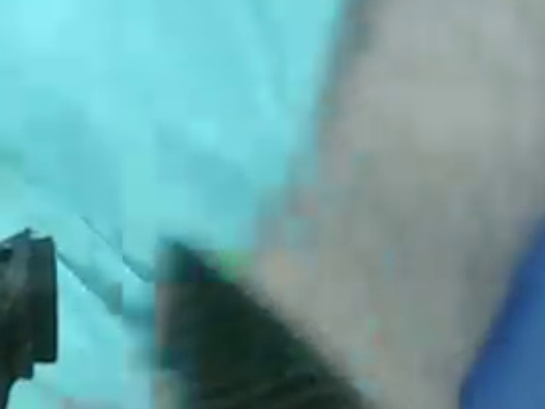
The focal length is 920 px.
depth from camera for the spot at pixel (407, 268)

roughly 22.2 cm

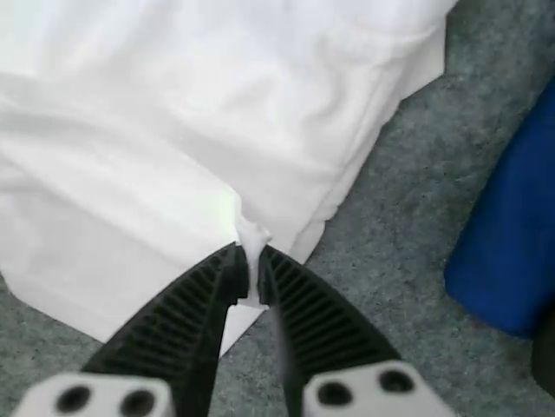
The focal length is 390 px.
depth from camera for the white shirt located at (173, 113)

roughly 14.3 cm

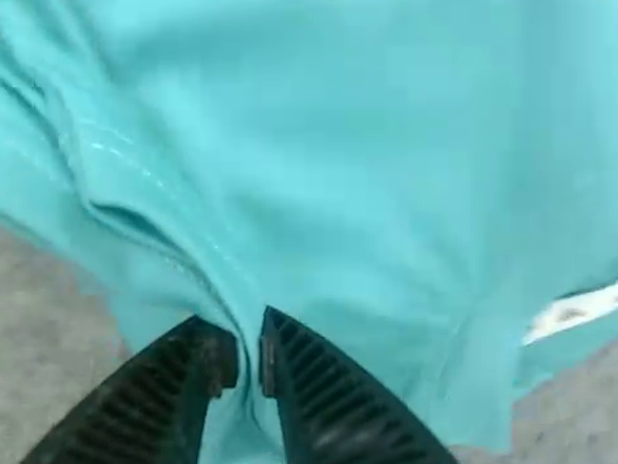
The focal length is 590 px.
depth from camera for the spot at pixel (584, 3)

roughly 14.6 cm

